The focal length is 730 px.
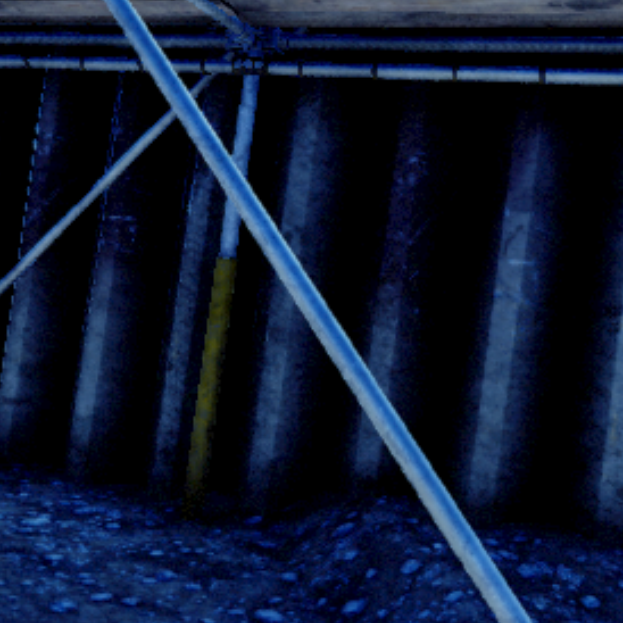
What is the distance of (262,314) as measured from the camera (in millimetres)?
3448

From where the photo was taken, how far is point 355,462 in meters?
3.17

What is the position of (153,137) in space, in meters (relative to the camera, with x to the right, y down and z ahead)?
(-0.74, -0.85, 3.56)

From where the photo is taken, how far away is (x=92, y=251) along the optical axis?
3958 mm

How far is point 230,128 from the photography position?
3.49m

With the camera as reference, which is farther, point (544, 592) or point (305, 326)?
point (305, 326)

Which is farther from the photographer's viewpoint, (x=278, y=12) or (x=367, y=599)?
(x=278, y=12)

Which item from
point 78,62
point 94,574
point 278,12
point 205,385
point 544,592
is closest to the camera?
point 544,592

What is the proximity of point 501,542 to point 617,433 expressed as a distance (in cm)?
61

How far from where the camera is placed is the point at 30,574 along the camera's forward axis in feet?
8.82

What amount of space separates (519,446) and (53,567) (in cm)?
181

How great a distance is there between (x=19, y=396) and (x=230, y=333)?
1.23 m

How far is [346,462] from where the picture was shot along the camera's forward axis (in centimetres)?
324

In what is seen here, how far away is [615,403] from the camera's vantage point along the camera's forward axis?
2.72 meters

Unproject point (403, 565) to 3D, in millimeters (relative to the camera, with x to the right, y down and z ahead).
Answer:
(341, 893, 2622)

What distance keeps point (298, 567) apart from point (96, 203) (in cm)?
219

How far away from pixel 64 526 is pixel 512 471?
1.86 metres

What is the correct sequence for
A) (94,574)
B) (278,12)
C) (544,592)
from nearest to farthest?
(544,592), (94,574), (278,12)

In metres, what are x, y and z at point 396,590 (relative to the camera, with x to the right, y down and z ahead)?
(0.30, 0.94, 2.52)

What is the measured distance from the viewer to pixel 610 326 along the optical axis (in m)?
2.76

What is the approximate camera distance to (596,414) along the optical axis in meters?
2.79

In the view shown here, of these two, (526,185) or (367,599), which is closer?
(367,599)

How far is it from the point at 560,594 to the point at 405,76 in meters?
2.06
